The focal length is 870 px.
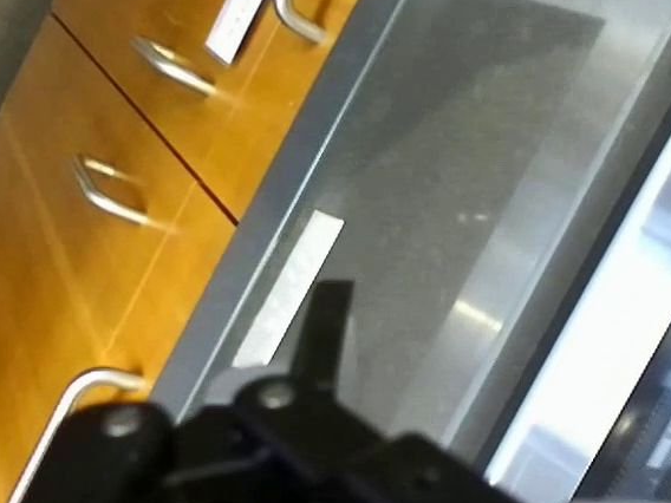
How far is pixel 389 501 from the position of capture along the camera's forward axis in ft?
0.288

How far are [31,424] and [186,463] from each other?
45.3 centimetres

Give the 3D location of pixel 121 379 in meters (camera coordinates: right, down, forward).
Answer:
(-0.104, 0.063, 0.441)

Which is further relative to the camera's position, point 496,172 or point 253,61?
point 253,61

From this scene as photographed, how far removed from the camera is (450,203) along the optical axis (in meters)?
0.374

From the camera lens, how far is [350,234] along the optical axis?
355 millimetres

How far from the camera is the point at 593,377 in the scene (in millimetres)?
397

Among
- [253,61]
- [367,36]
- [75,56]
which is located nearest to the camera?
[367,36]

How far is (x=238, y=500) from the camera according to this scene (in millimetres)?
115

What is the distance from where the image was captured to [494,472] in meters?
0.428

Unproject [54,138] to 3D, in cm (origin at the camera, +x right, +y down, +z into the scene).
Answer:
(-22.0, -9.0, 71.6)

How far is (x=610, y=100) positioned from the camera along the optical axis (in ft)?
1.285

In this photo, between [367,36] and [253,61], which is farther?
[253,61]

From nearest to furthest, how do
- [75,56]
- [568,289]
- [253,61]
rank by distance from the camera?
[568,289], [253,61], [75,56]

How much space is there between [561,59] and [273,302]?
164mm

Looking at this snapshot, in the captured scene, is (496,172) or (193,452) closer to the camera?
(193,452)

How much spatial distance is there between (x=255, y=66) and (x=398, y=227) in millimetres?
152

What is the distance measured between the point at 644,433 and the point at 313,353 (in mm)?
284

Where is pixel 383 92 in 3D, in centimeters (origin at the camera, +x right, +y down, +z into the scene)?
(1.9, -6.2, 33.8)

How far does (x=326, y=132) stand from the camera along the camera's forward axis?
336mm

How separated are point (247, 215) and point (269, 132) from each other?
0.085 metres

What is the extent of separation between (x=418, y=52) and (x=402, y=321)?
119 mm

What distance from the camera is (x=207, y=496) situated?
0.372 ft
